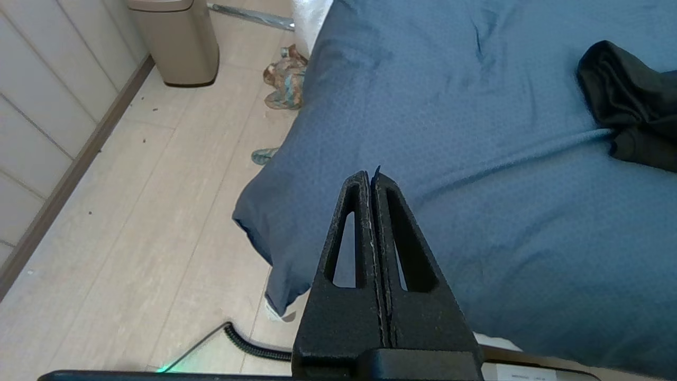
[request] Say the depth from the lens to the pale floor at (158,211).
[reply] 1005 mm or so.
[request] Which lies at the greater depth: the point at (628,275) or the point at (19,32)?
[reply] The point at (19,32) is deeper.
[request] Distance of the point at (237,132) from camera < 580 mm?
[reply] no
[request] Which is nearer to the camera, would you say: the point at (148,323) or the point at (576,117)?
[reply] The point at (576,117) is nearer.
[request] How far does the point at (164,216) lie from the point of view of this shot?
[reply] Close to 1000 mm.
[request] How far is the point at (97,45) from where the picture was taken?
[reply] About 964 mm.
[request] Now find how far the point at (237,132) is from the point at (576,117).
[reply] Roughly 963 mm in a straight line.
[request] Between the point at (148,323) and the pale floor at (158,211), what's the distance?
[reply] Close to 312 mm.
